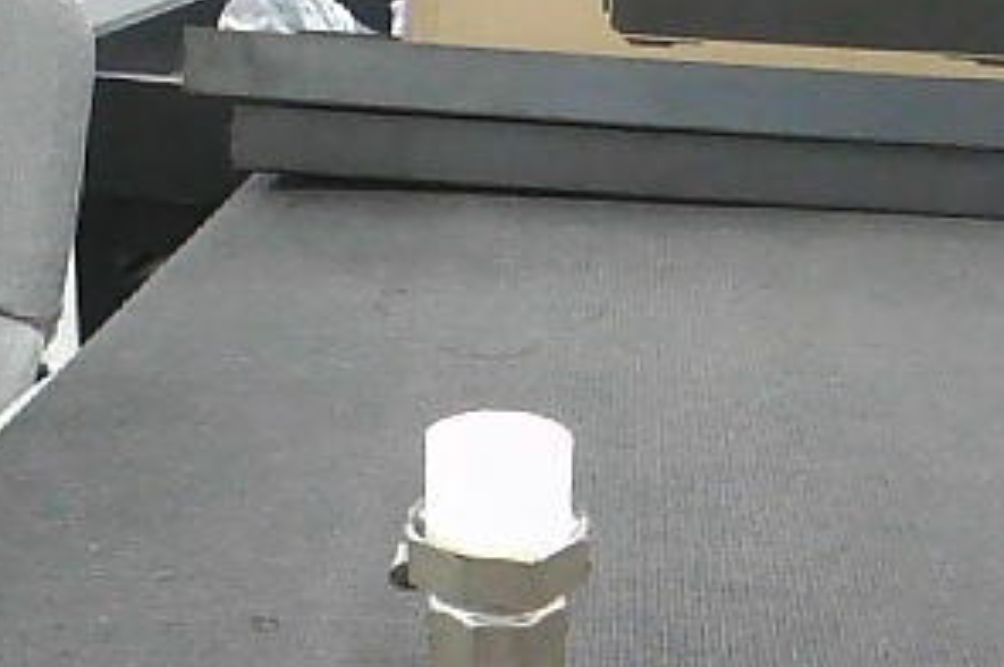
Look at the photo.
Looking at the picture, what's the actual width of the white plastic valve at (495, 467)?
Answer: 3.2 cm
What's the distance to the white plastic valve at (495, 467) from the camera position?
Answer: 36.3 cm
